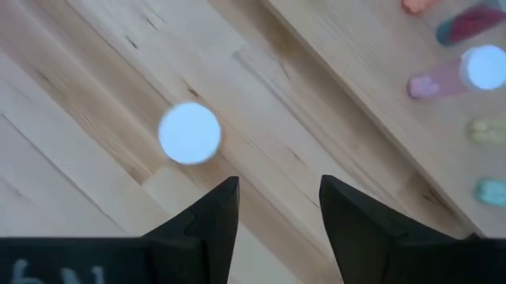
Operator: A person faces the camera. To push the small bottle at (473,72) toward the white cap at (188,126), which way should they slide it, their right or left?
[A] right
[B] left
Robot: [A] right
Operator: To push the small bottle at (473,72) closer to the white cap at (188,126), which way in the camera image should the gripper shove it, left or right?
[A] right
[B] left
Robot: [B] left
